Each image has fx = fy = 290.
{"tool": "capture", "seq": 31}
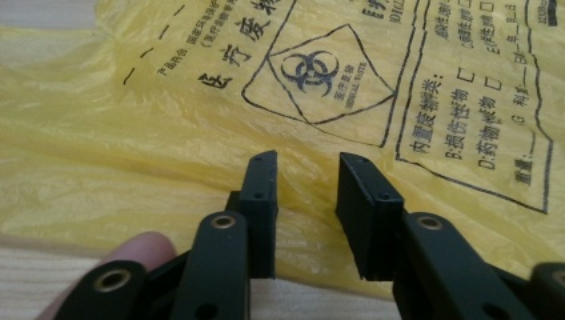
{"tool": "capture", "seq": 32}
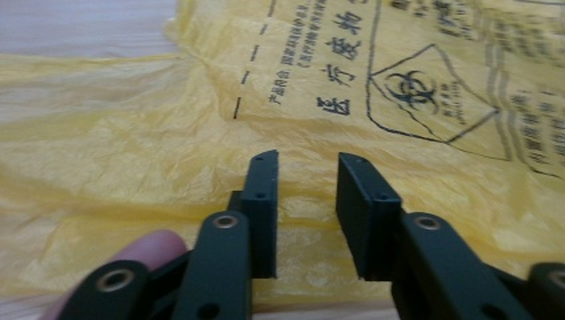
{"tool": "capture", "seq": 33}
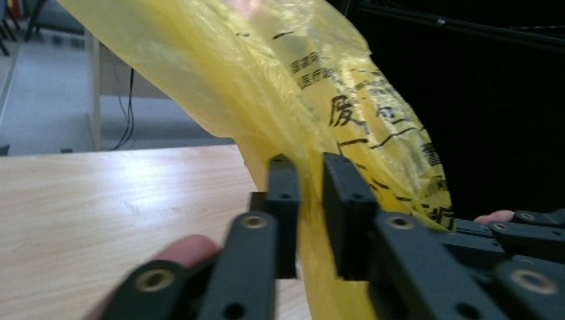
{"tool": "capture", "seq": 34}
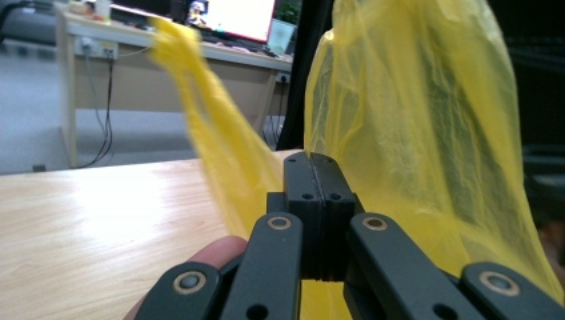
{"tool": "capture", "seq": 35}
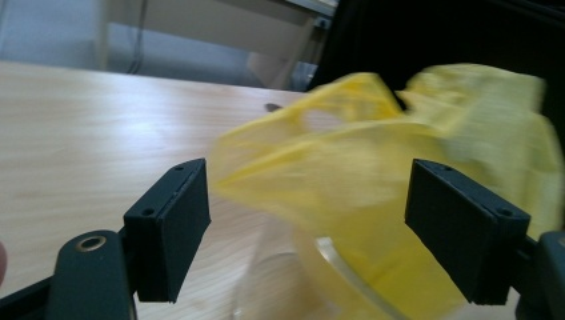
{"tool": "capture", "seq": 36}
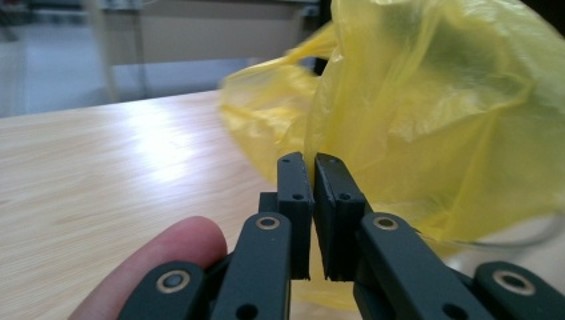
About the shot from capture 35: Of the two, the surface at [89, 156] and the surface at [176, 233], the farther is the surface at [89, 156].
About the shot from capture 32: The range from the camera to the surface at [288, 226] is 3.7 inches.
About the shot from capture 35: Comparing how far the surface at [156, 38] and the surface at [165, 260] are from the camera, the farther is the surface at [156, 38].
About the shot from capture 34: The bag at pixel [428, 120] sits 5.2 inches from the camera.
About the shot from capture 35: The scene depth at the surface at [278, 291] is 11.1 inches.
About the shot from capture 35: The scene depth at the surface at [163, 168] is 13.6 inches.
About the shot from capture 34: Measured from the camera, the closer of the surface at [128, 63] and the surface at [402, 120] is the surface at [402, 120].
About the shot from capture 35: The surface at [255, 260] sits 11.7 inches from the camera.
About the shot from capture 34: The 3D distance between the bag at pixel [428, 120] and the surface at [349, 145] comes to 1.5 inches.
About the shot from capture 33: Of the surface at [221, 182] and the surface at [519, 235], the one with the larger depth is the surface at [221, 182].
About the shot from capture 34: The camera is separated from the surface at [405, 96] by 5.1 inches.
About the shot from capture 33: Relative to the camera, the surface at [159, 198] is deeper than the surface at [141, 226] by 2.1 inches.
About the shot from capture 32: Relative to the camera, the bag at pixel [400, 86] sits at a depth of 5.8 inches.
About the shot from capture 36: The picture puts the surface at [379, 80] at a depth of 4.8 inches.
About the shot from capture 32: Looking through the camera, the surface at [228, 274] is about 2.1 inches away.
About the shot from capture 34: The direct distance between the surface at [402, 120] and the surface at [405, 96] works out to 0.4 inches.
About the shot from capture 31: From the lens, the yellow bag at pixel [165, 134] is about 4.9 inches away.
